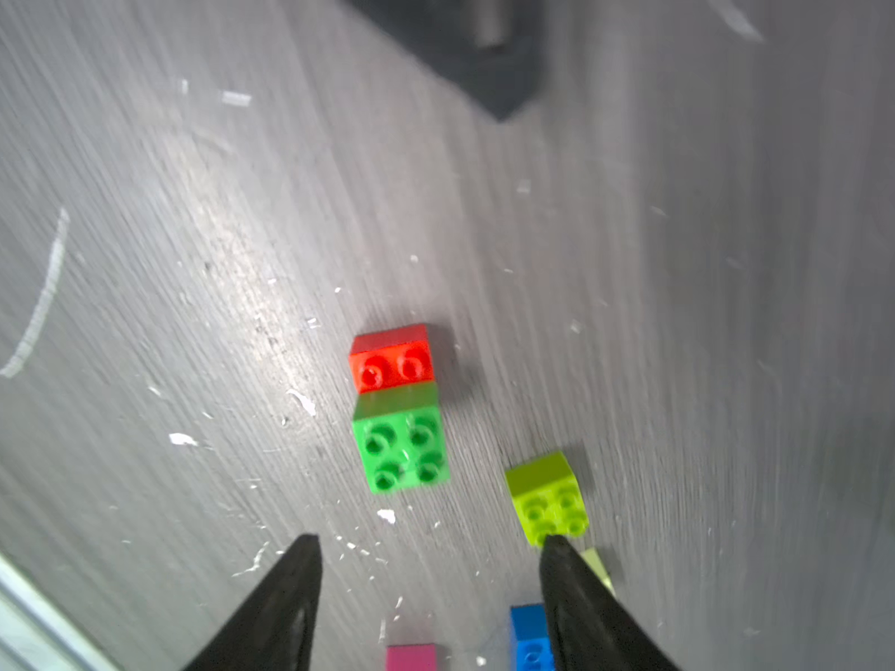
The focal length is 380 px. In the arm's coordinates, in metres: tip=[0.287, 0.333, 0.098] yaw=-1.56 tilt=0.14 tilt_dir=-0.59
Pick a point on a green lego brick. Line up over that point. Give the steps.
Green lego brick: pixel (403, 447)
Spot straight below the gripper: (434, 438)
Offset right in the image: about -0.011 m
Offset up in the image: about -0.005 m
Image right, in the arm's axes = (cos(yaw), sin(yaw)) = (cos(-1.56), sin(-1.56)) = (0.011, -1.000)
Image up, in the arm's axes = (-sin(yaw), cos(yaw)) = (1.000, 0.011)
Move = offset right * image right + offset up * image up = -0.011 * (0.011, -1.000) + (-0.005) * (1.000, 0.011) = (-0.005, 0.011) m
New position = tip + move = (0.287, 0.333) + (-0.005, 0.011) = (0.282, 0.344) m
Distance to move = sqrt((-0.005)^2 + 0.011^2) = 0.012 m
Lined up already (within 0.02 m)? 0.012 < 0.02, so yes
